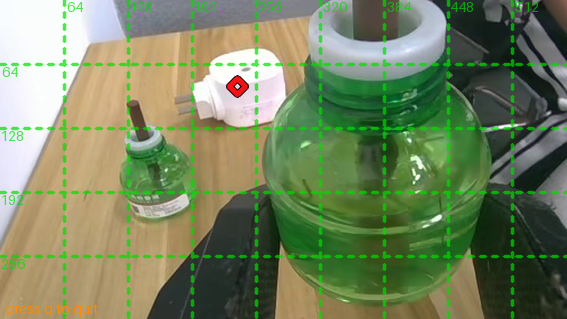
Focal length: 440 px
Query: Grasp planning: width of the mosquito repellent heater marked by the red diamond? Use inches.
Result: ~2.8 in
